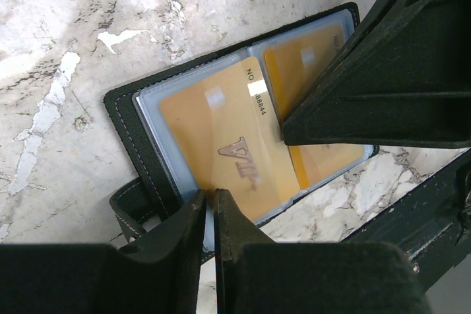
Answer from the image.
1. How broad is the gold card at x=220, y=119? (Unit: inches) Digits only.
2.1
